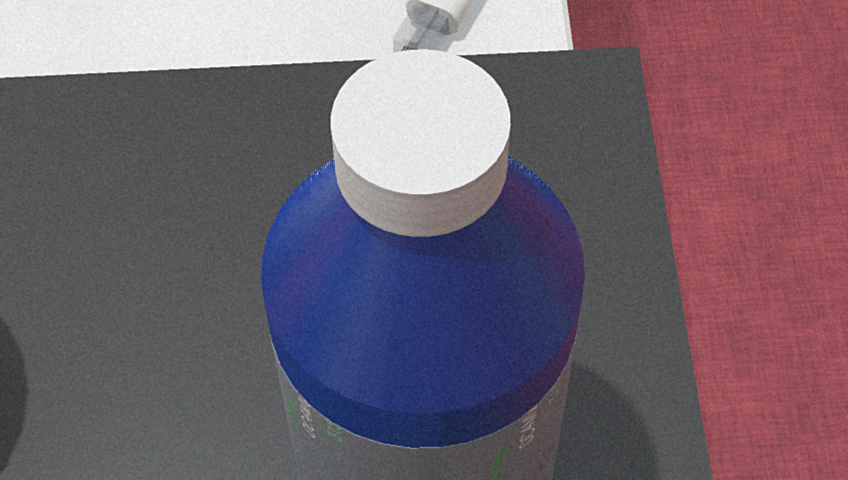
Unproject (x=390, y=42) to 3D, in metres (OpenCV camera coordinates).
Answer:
(-0.010, -0.062, 0.459)

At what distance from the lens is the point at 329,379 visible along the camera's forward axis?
27.2 centimetres

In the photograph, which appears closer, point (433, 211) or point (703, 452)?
point (433, 211)

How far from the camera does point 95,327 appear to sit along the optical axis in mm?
403

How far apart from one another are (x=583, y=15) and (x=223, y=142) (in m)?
0.85

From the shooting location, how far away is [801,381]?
3.502 feet

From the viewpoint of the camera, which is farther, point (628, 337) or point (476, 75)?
point (628, 337)

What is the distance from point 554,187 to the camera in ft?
1.40

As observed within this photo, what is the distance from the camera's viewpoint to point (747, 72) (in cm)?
121.8

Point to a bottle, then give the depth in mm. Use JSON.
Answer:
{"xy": [423, 287], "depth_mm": 257}

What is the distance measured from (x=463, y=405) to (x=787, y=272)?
88.8cm

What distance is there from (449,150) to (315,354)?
2.06 inches

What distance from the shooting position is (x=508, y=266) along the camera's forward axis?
0.862ft

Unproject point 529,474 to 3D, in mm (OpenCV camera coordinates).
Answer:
(23, 51, 318)

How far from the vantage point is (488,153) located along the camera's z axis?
0.24 metres

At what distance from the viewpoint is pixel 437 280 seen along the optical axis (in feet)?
0.84

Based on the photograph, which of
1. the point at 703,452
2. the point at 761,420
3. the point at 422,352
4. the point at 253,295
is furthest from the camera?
the point at 761,420

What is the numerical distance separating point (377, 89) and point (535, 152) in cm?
18.9
